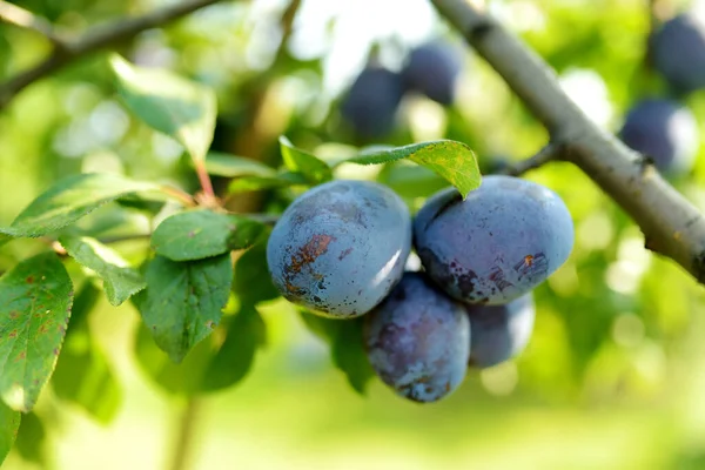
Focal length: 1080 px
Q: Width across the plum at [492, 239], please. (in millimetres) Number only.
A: 36
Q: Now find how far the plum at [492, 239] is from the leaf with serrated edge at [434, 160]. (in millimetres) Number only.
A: 32
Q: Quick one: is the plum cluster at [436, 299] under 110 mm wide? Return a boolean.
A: True
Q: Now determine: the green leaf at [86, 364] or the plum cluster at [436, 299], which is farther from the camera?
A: green leaf
